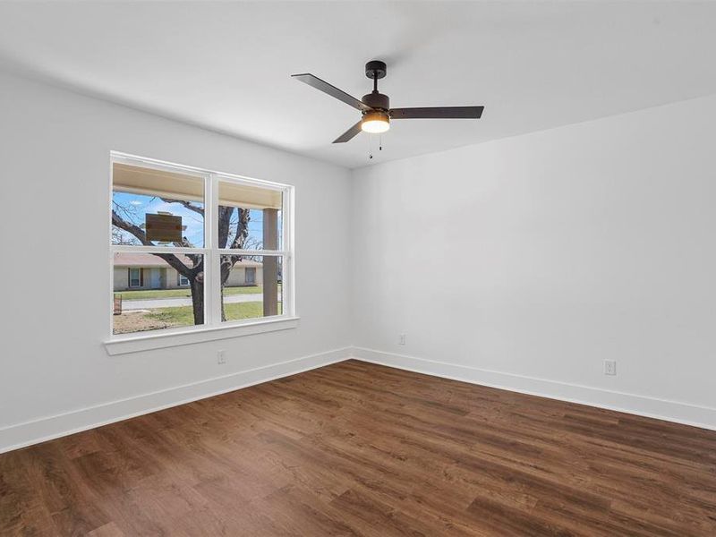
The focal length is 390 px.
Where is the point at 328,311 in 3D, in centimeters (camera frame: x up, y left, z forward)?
(-56, 38, 518)

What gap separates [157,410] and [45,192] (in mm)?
1949

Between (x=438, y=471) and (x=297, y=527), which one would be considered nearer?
(x=297, y=527)

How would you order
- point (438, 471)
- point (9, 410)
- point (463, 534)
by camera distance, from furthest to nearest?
1. point (9, 410)
2. point (438, 471)
3. point (463, 534)

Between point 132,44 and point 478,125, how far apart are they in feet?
9.04

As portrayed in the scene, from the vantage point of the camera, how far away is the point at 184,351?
3.79m

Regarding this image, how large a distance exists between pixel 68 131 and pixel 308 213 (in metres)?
2.45

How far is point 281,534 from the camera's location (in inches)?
73.9

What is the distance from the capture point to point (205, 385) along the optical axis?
3.90 m

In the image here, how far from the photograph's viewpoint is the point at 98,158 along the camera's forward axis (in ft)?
10.7

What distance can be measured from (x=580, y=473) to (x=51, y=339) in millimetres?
3740

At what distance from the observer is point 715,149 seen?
2.89m

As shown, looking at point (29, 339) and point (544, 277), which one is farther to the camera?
point (544, 277)

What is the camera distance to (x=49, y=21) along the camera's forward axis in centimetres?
223

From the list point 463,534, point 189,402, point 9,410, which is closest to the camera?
point 463,534

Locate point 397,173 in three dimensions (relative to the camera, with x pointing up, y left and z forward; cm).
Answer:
(119, -51, 492)

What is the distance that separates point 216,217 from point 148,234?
0.66 metres

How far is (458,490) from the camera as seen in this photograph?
7.19ft

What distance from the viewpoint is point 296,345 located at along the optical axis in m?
4.79

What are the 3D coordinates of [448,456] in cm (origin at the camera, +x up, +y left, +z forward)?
(-124, -61, 259)

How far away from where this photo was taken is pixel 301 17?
6.99 feet

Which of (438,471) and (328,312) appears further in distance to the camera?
(328,312)

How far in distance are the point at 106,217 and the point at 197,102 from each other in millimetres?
1194
